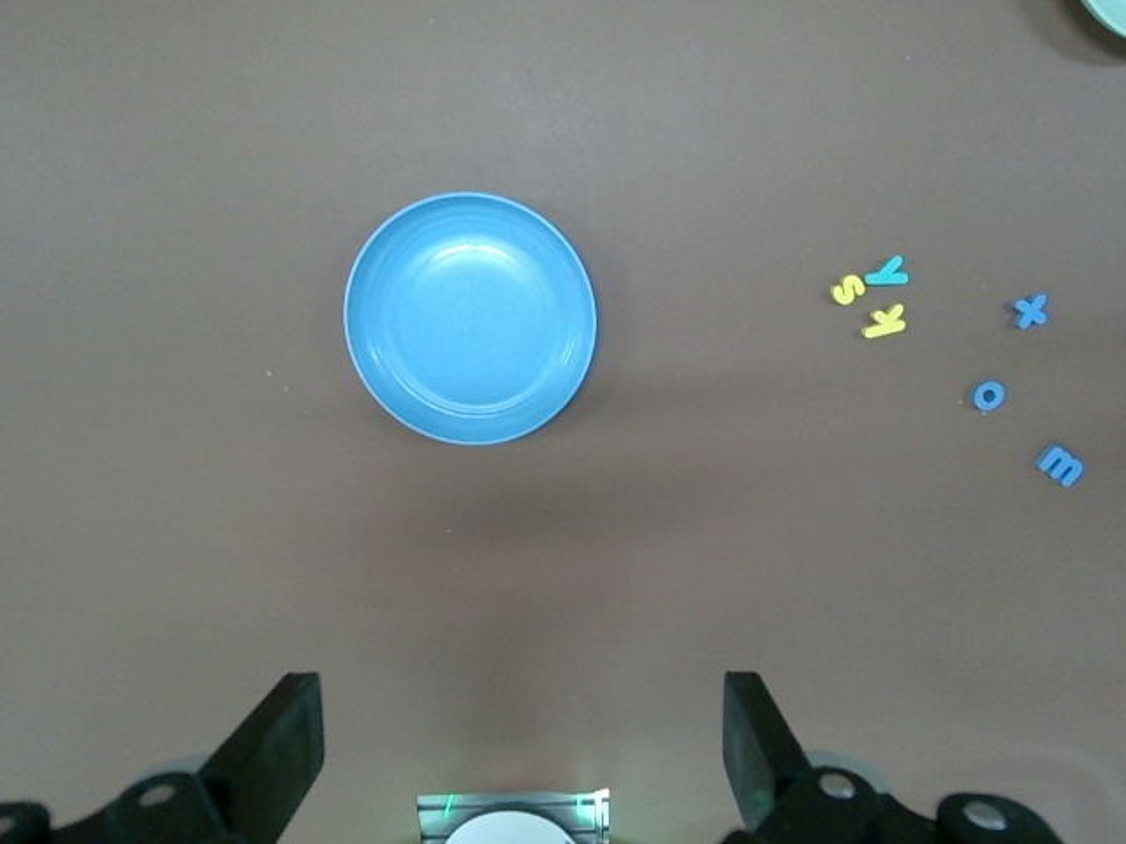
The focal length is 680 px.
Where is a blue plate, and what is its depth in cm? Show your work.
Location: (470, 320)
Opposite edges: (345, 319), (595, 319)
Size in the image = 595 - 345 = 250 px
Actual size ~ 19.6 cm
Depth = focal length * actual size / size in the image = 680 * 19.6 / 250 = 53.3 cm
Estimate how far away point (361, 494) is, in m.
0.596
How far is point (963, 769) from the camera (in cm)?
68.4
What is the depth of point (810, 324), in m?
0.560
